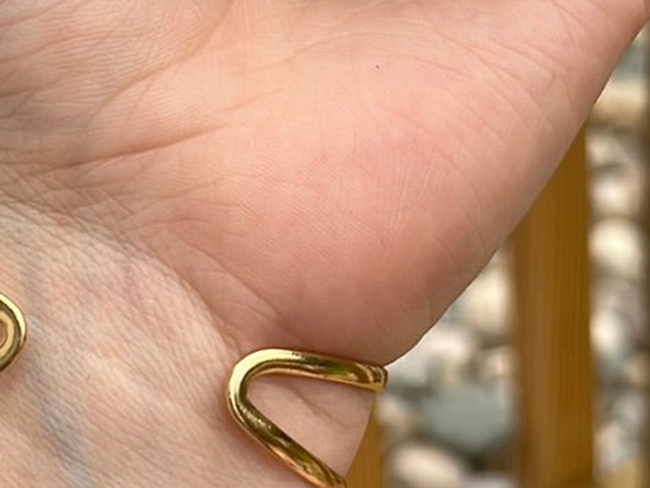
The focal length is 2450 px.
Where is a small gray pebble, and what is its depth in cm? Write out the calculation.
Location: (470, 419)
Opposite edges: (421, 413), (513, 425)
Apparent size = √((513 - 421)² + (425 - 413)²) = 93 px
Physical size ≈ 3.2 cm
Depth = focal length · physical size / apparent size = 2450 · 3.2 / 93 = 84.3 cm
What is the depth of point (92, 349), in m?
0.417
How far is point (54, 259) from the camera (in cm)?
42.3
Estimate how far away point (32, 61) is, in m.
0.424
